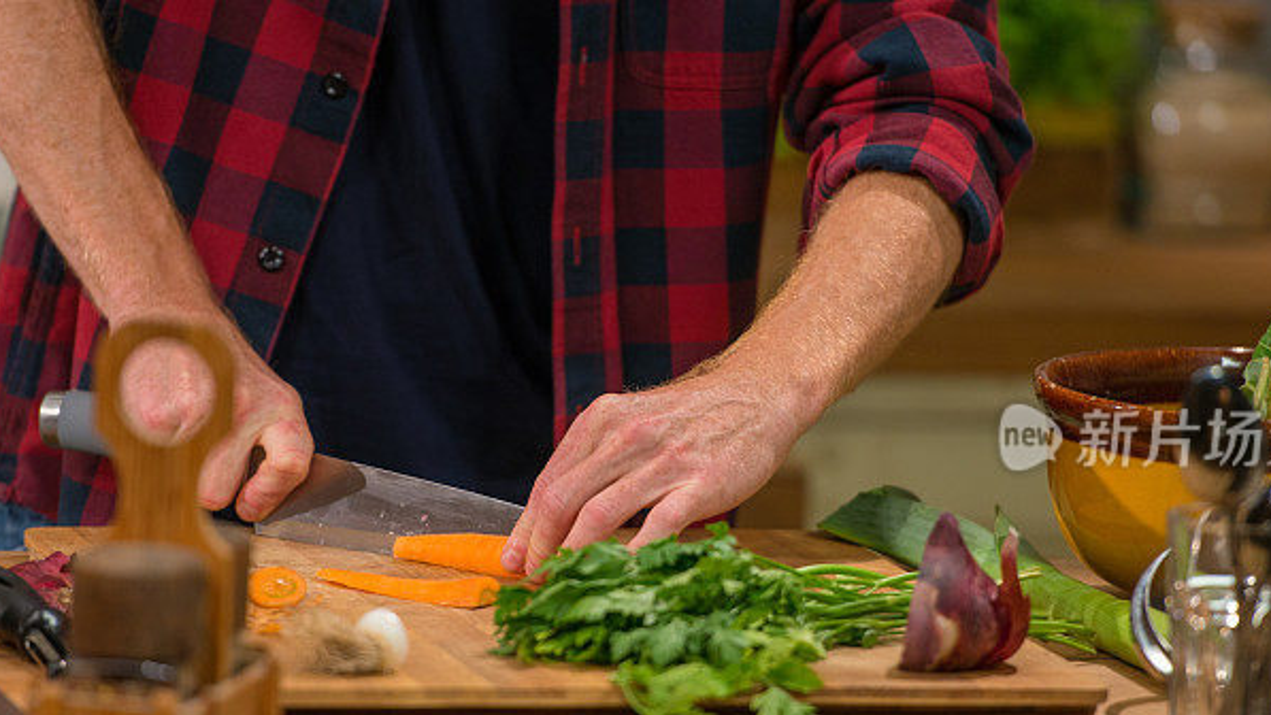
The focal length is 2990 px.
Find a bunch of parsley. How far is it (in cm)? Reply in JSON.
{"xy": [701, 626], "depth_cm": 149.0}
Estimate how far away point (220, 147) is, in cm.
200.8
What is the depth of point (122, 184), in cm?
189.0
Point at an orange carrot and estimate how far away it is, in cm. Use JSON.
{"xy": [420, 588], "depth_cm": 166.0}
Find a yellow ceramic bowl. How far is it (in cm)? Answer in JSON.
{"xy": [1137, 475], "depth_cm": 162.9}
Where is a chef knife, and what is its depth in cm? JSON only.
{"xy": [326, 494], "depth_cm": 179.5}
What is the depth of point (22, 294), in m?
2.064
